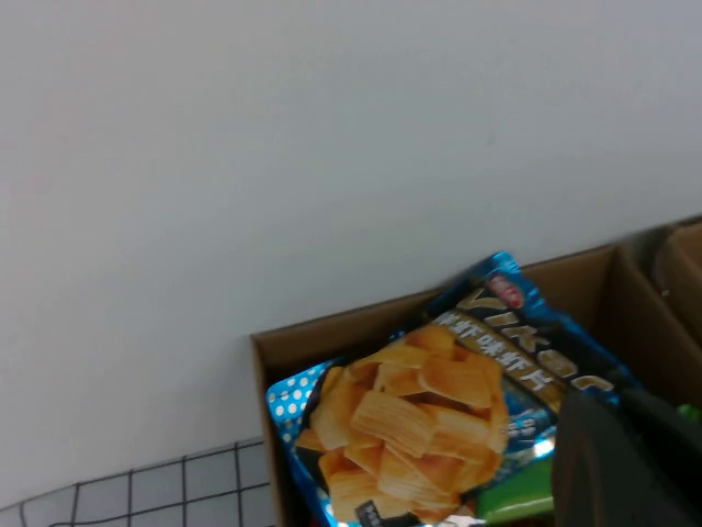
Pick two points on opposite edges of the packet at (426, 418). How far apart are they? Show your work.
Physical span ≈ 23.6 cm
Endpoints: (302, 492), (580, 328)
Span in the image = sqrt((580 - 302)^2 + (492 - 328)^2) = 323 px
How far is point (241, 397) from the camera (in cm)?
58.7
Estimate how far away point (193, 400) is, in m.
0.57
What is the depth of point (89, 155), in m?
0.38
